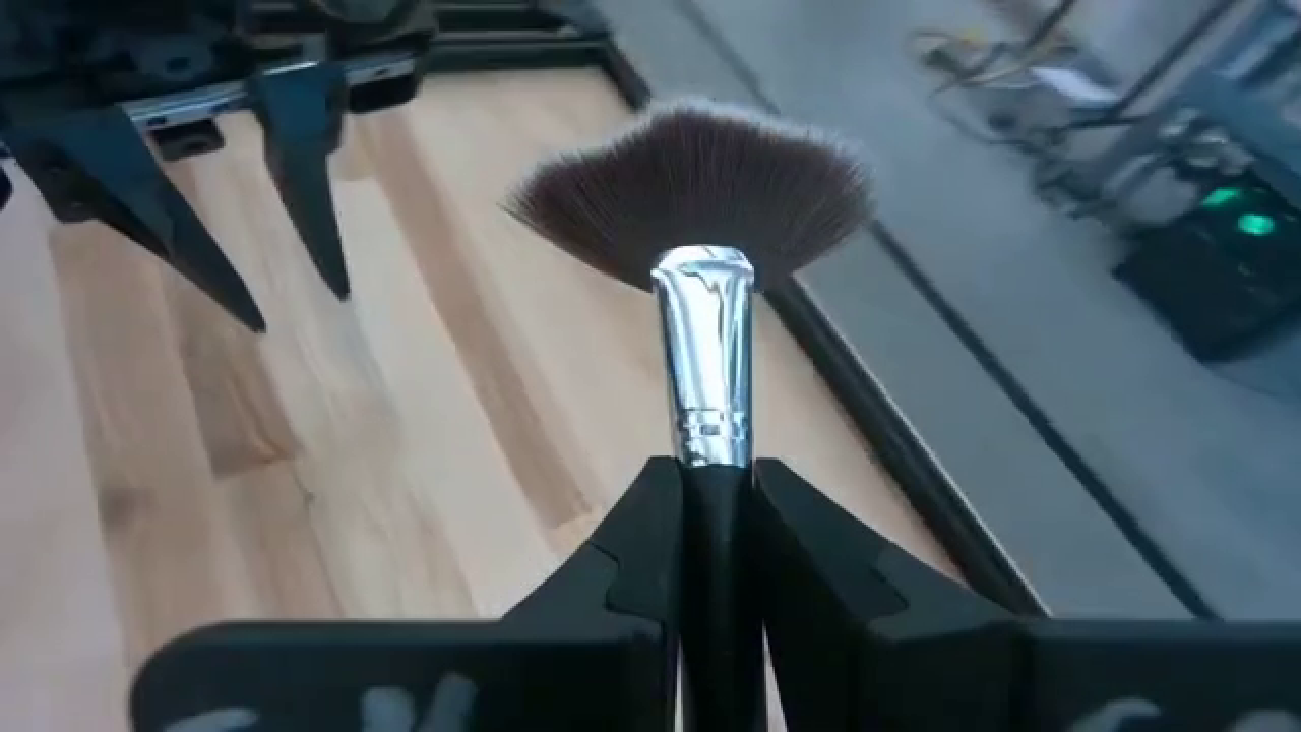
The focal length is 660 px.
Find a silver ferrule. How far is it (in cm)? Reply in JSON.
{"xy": [702, 275], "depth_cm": 11.5}
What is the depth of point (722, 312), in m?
0.11
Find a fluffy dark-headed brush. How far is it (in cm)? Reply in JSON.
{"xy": [720, 175], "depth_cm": 12.1}
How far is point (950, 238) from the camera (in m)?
2.25
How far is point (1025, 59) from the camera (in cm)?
302.9
